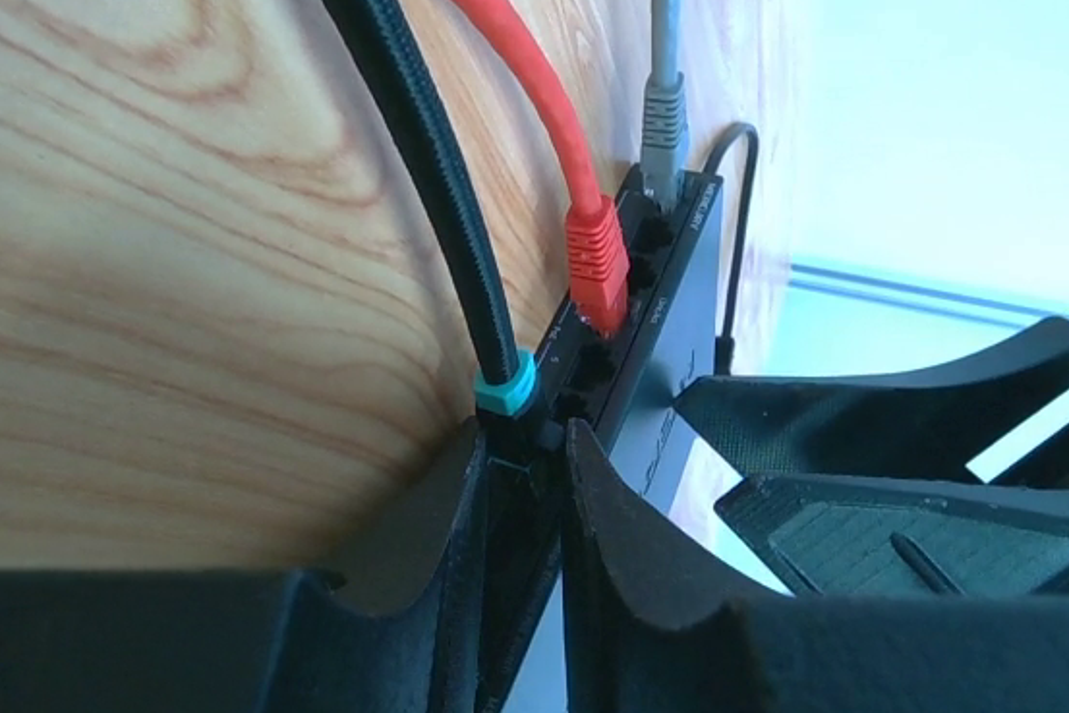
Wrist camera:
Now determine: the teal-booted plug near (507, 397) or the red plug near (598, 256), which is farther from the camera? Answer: The red plug is further.
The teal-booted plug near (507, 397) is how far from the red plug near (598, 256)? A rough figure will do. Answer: Around 4cm.
